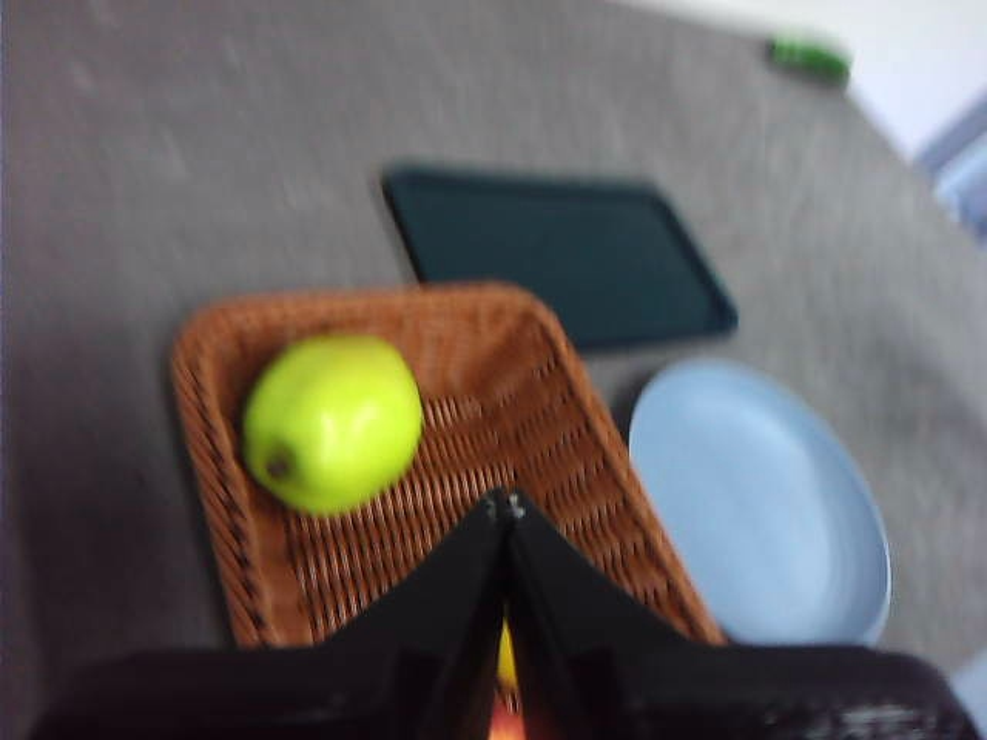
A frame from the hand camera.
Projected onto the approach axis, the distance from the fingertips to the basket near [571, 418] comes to 8.7 inches.
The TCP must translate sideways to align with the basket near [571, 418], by 1.4 inches right.
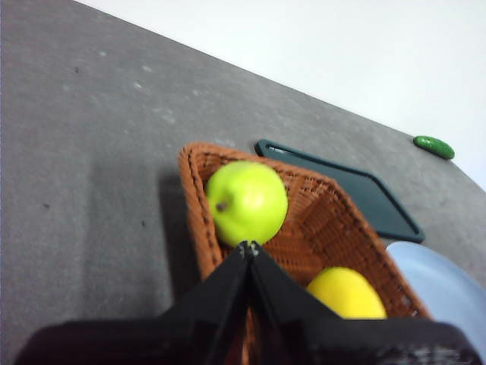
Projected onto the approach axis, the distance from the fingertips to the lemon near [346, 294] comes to 3.6 inches.
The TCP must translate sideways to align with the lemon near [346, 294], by 2.8 inches right.
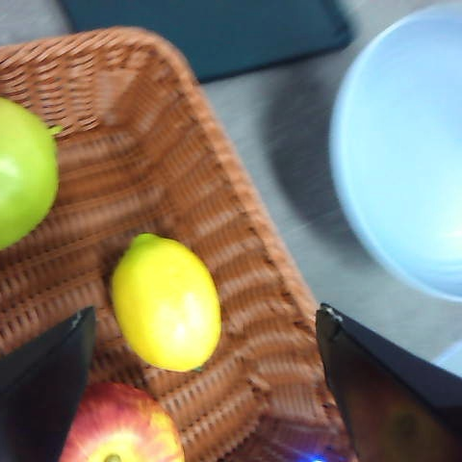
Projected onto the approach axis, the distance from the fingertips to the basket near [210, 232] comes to 6.0 inches.
